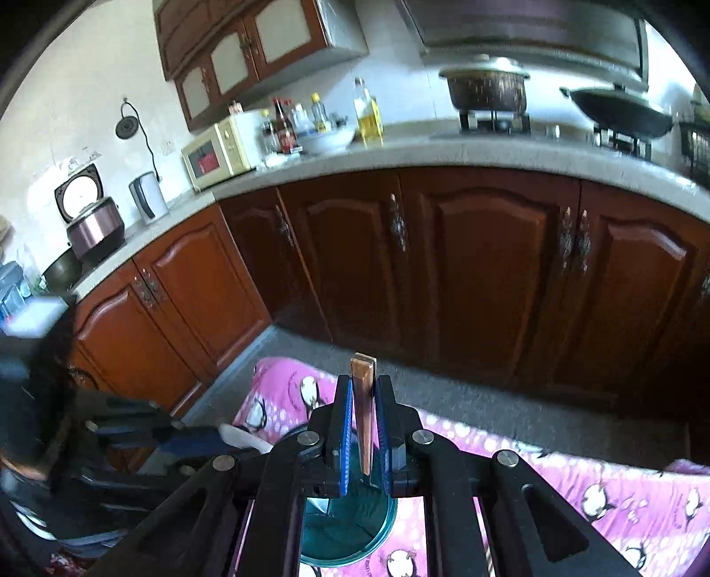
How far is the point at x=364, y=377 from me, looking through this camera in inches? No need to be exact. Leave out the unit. 4
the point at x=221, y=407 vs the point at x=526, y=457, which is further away point at x=221, y=407
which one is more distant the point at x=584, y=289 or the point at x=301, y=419 point at x=584, y=289
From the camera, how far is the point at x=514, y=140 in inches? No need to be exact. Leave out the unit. 15
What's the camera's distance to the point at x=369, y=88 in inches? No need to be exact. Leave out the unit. 34
